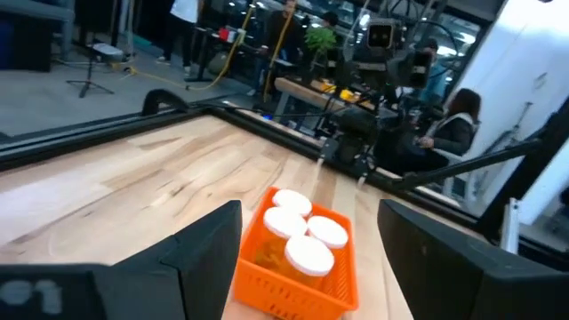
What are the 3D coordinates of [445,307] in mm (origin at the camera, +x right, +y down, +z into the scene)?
(38, 35, 69)

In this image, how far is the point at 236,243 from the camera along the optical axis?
98 millimetres

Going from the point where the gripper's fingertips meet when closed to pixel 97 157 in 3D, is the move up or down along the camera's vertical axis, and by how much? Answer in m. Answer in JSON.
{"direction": "up", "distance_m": 0.025}

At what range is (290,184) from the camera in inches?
21.10

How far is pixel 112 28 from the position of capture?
13.134 feet

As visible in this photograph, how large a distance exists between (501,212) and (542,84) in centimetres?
349.1

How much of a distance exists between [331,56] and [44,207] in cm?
48.9

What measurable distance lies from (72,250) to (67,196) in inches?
3.27

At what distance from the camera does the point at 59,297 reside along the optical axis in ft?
0.12

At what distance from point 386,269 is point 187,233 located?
38.7cm

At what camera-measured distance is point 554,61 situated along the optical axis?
3022 millimetres

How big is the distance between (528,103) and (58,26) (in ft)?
17.12

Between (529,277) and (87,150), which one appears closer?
(529,277)

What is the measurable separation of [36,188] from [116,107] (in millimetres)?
2759

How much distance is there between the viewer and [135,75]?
3.79m

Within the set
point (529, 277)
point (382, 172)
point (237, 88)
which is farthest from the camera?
point (237, 88)

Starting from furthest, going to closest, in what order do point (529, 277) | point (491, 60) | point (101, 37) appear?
point (101, 37), point (491, 60), point (529, 277)

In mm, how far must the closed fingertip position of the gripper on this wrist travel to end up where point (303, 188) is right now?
433

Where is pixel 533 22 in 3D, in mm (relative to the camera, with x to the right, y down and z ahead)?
(2605, -1472, 3001)

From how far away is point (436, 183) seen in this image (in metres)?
0.70

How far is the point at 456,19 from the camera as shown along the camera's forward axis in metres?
3.16

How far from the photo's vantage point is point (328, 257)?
0.26 meters

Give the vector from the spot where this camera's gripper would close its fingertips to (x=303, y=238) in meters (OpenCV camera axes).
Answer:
(0.006, 0.053, 0.164)

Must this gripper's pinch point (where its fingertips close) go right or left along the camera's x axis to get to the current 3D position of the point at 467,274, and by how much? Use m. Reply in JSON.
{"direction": "right", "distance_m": 0.029}

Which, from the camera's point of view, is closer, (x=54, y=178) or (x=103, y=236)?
(x=103, y=236)

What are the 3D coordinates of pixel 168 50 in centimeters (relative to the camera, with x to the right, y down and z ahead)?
(-193.2, -183.8, 468.3)

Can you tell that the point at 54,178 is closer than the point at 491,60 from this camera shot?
Yes
